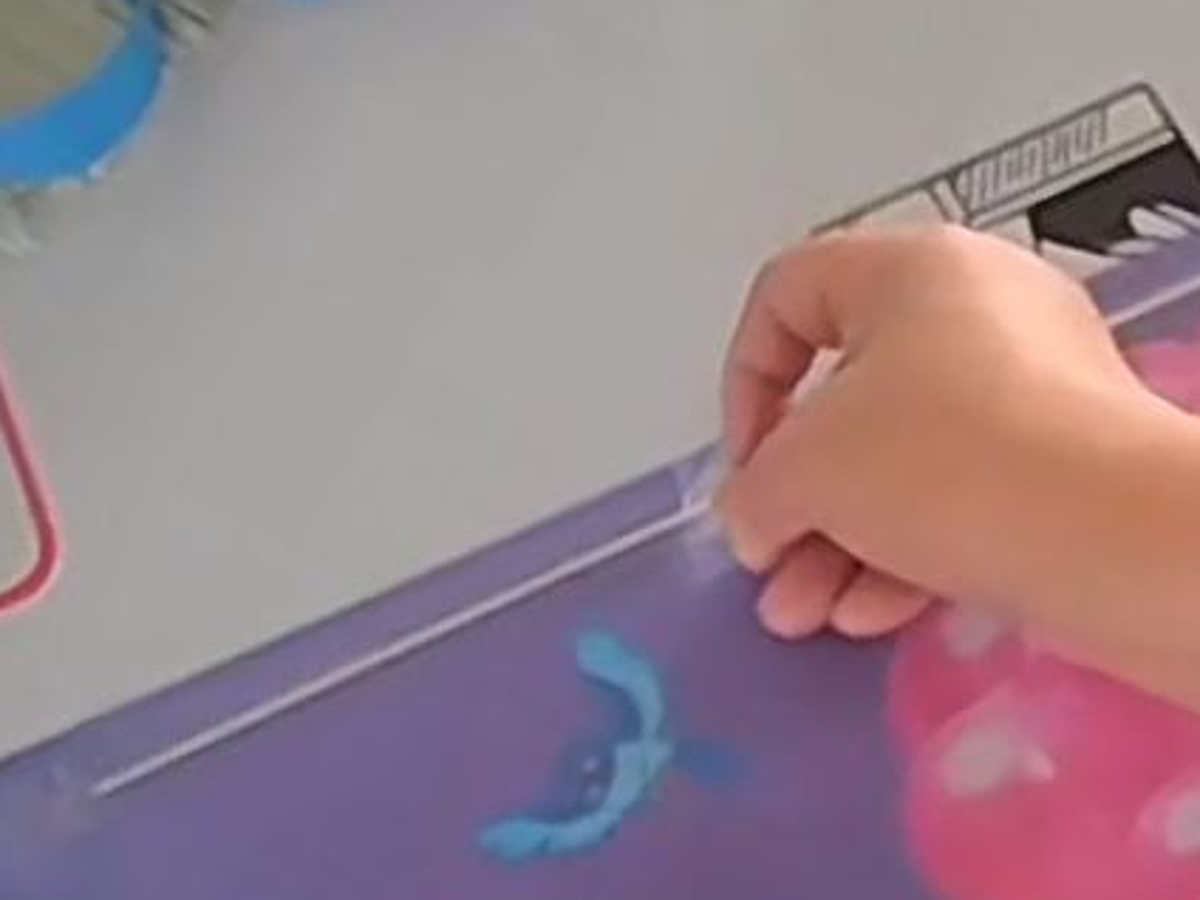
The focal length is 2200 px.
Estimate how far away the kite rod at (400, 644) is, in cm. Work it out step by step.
Edge pixels: (90, 800), (705, 503)
True size ≈ 15.4 cm
Apparent size = √((705 - 90)² + (800 - 503)²) = 683 px
Depth = focal length · true size / apparent size = 2200 · 15.4 / 683 = 49.6 cm
